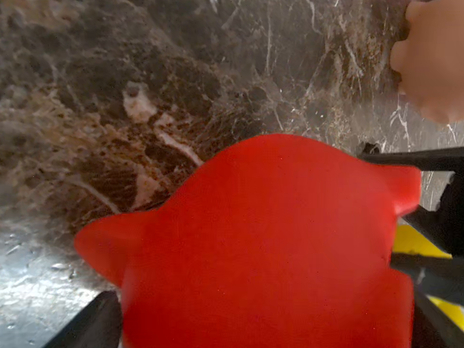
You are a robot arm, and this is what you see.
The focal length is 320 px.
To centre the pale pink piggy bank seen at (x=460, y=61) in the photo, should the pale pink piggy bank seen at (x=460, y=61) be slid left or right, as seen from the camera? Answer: left
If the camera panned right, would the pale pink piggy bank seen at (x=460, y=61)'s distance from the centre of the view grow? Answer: no
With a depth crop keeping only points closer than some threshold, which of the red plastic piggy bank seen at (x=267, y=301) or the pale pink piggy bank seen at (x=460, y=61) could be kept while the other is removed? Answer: the red plastic piggy bank
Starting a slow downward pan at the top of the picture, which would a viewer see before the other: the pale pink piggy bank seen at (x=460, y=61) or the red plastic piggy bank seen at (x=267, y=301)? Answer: the pale pink piggy bank
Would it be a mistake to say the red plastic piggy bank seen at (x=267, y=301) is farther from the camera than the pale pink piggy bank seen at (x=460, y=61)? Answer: yes
